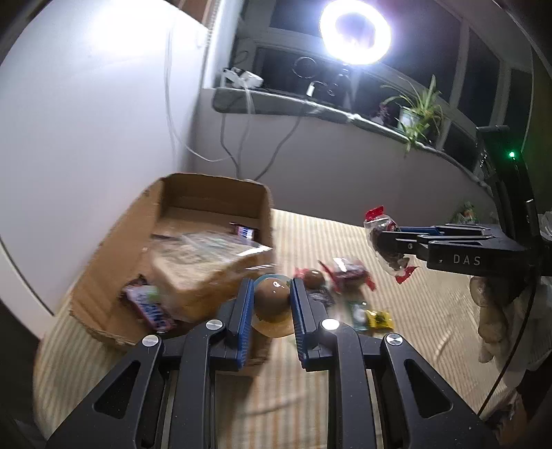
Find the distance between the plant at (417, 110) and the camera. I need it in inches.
Close to 21.5 inches.
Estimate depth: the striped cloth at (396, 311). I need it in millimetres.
Its depth is about 248 millimetres.
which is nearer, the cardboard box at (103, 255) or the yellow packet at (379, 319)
The nearer one is the cardboard box.
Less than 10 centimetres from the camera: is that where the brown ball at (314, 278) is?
no
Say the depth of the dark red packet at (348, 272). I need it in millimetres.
That's 253 millimetres.
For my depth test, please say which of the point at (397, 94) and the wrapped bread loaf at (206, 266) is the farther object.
Looks like the point at (397, 94).
